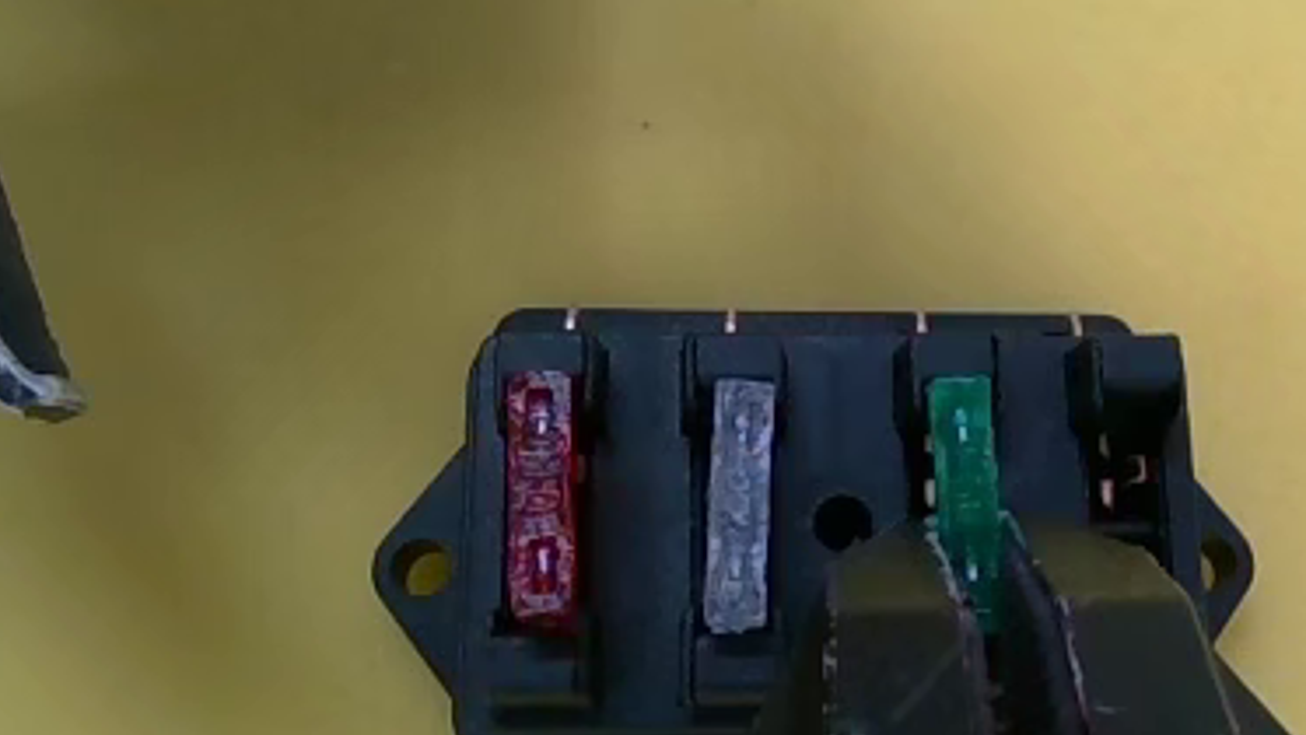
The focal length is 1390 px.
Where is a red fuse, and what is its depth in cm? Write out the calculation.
Position in the image: (540, 498)
Edge pixels: (544, 372), (544, 631)
Size in the image = 631 - 372 = 259 px
Actual size ≈ 2.2 cm
Depth = focal length * actual size / size in the image = 1390 * 2.2 / 259 = 11.8 cm
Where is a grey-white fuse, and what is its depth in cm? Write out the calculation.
Position in the image: (744, 505)
Edge pixels: (735, 635), (744, 380)
Size in the image = sqrt((744 - 735)^2 + (635 - 380)^2) = 255 px
Actual size ≈ 2.2 cm
Depth = focal length * actual size / size in the image = 1390 * 2.2 / 255 = 12.0 cm
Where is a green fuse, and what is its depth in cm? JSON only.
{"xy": [957, 456], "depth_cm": 11.1}
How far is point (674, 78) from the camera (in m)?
0.15
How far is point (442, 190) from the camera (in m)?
0.14
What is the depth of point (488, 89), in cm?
14.5
